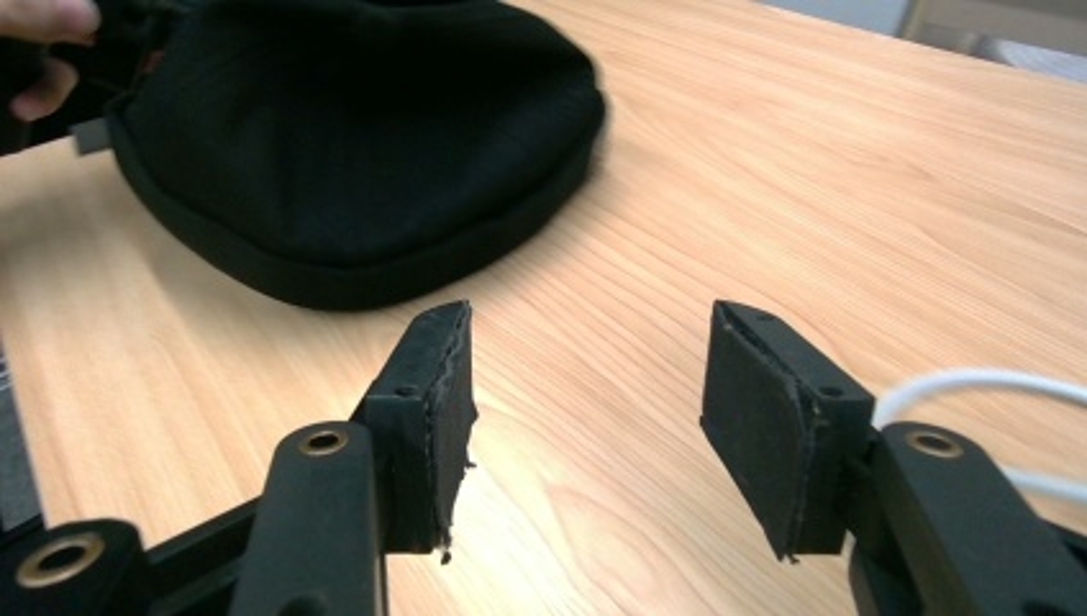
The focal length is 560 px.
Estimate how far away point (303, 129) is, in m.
0.25
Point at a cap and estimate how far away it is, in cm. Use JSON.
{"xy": [347, 127], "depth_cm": 25.7}
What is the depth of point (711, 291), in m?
0.25
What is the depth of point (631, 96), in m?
0.38
